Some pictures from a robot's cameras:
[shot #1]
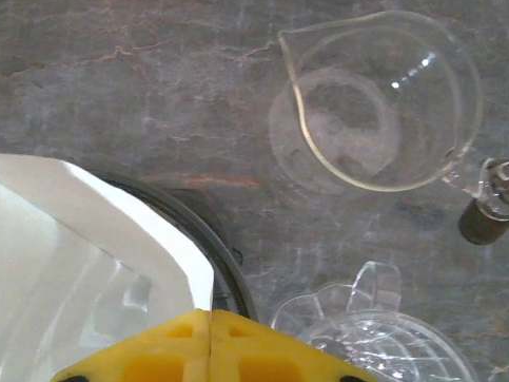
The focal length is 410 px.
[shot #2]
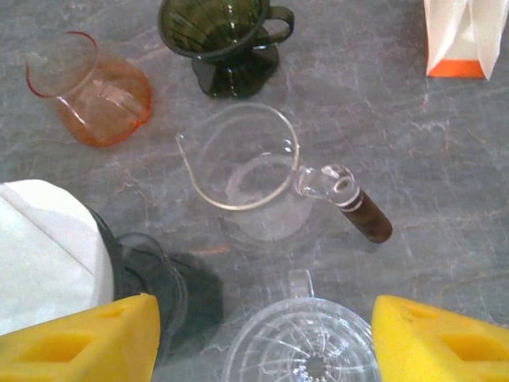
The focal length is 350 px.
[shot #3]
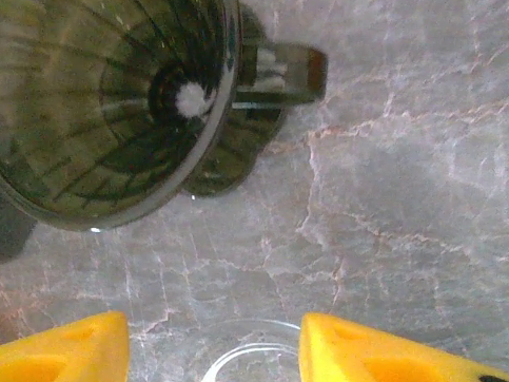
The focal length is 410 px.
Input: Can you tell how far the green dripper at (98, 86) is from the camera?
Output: Approximately 17.2 centimeters.
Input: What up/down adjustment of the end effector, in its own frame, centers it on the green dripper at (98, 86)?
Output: Up: 3.1 centimeters.
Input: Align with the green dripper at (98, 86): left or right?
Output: Left.
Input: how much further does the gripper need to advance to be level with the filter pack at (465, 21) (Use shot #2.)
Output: Approximately 24.2 centimeters.
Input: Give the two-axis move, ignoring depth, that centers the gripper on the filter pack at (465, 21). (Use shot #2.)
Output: Right: 16.4 centimeters / up: 6.8 centimeters.
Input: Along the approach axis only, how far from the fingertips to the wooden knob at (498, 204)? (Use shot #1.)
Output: Approximately 8.1 centimeters.
